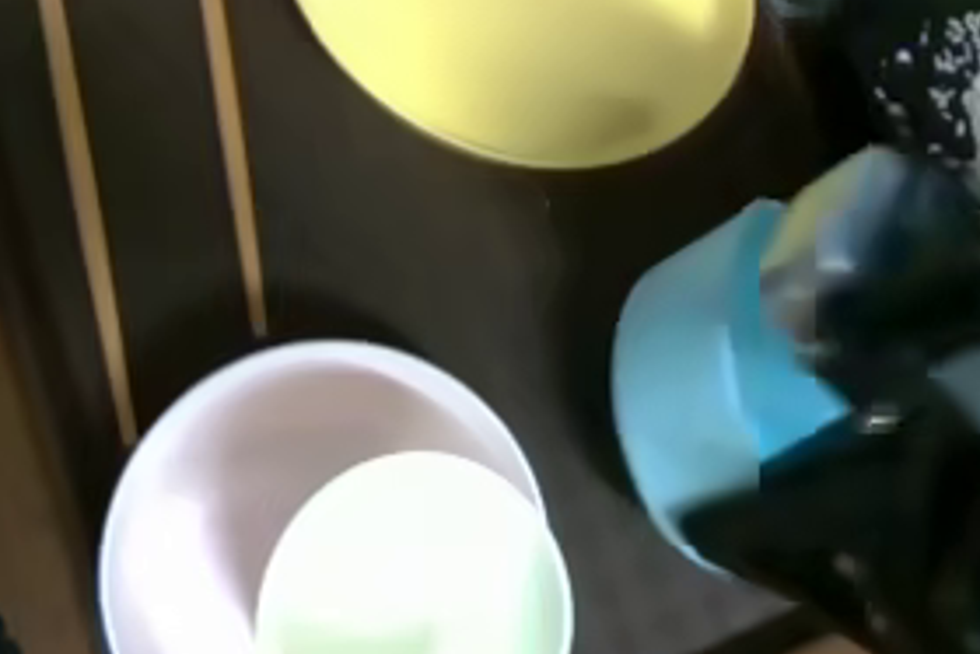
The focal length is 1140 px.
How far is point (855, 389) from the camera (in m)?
0.233
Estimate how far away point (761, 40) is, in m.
0.464
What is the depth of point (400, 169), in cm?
39.7
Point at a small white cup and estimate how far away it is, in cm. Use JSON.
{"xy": [414, 620], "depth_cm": 26.6}
